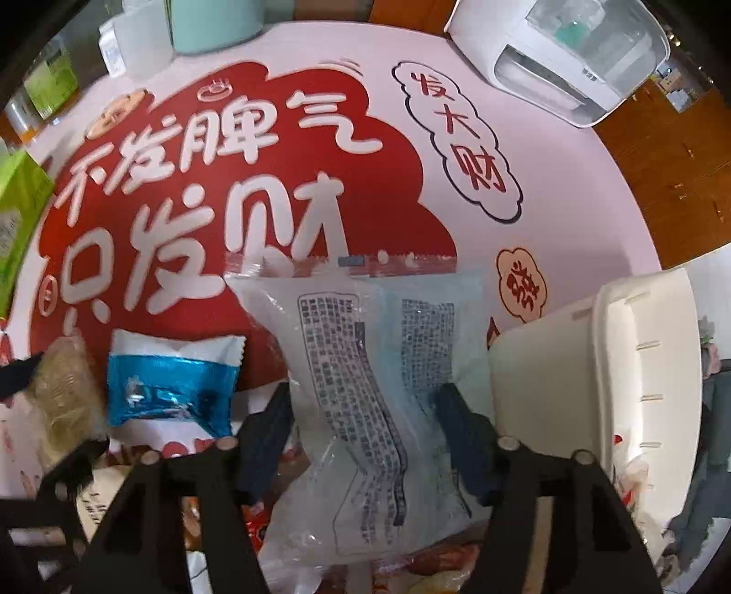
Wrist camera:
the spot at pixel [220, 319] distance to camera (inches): 5.0
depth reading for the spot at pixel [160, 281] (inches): 4.8
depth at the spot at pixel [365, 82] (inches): 7.3
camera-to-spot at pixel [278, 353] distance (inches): 5.2
